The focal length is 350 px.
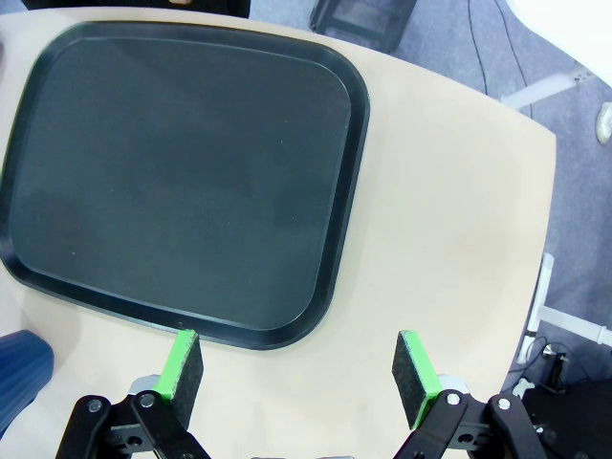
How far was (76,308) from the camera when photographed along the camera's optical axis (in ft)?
0.91

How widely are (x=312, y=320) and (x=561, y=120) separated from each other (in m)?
1.64

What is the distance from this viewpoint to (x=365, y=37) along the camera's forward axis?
41.77 inches

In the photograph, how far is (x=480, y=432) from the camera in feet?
0.29

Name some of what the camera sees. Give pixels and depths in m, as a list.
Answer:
- black tray (183,172): 0.279 m

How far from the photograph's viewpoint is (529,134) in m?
0.31

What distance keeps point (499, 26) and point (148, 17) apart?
1550 mm

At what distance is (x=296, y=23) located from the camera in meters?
1.09

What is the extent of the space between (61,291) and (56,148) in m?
0.14

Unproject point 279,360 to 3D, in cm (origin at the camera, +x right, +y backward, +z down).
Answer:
(-2.4, -29.9, 11.1)

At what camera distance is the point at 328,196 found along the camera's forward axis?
291 mm

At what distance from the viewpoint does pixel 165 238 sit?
0.918ft

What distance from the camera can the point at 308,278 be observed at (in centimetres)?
29.3

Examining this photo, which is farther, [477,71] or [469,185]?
[477,71]

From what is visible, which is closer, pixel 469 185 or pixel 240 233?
pixel 240 233

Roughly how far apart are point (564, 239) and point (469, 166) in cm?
140.7

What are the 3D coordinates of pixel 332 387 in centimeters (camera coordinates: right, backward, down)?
(2.4, -30.5, 14.2)
